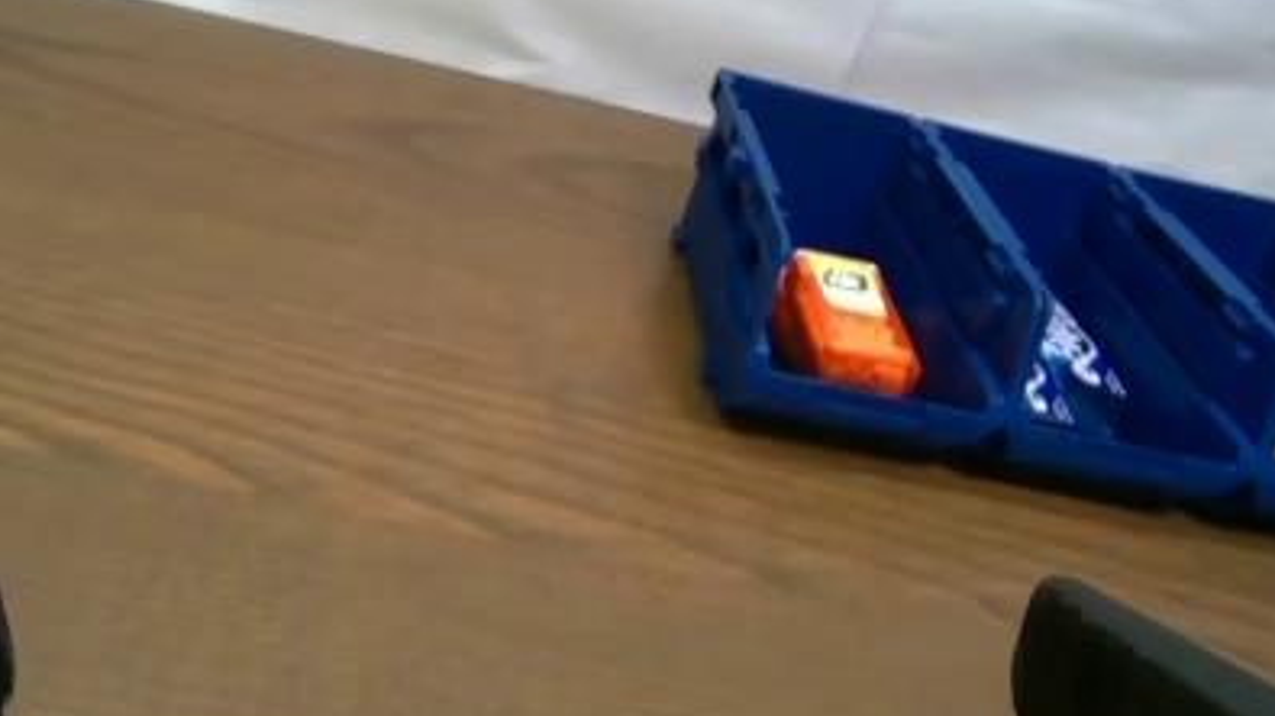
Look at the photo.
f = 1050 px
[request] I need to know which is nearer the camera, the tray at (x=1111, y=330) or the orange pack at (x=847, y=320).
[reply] the orange pack
